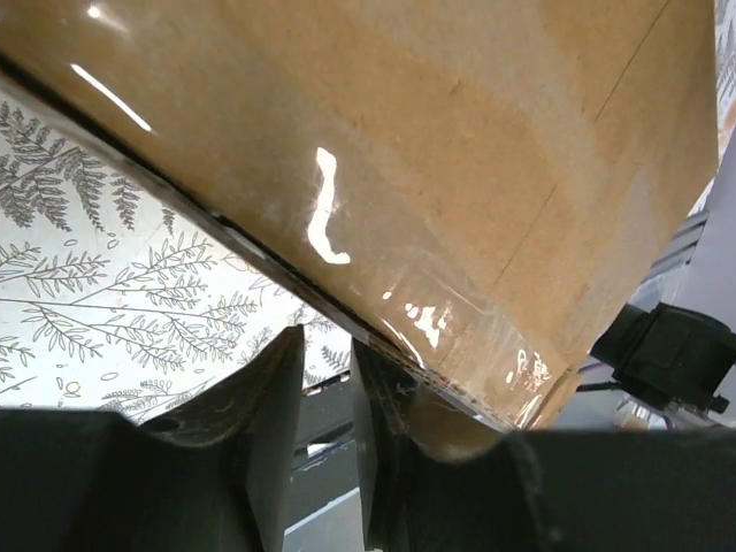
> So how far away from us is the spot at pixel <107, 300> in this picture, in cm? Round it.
22 cm
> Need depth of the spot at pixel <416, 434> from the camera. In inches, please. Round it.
3 in
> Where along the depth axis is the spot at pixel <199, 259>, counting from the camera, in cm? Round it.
24 cm
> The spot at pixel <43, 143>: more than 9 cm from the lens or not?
yes
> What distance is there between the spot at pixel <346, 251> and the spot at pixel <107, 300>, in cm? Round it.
17 cm
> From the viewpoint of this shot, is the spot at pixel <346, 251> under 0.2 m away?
yes
